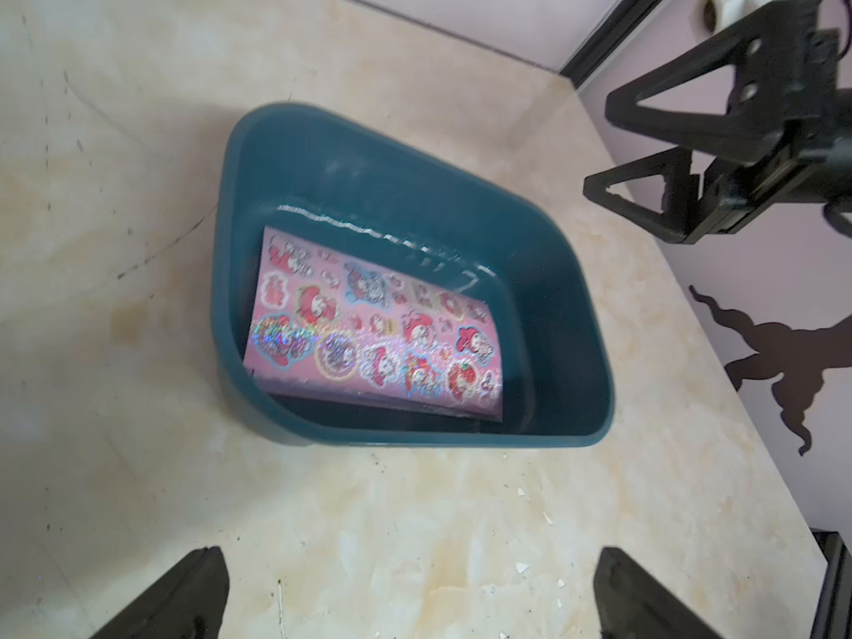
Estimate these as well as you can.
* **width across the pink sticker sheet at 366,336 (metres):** 0.090
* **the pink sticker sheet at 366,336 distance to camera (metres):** 0.246
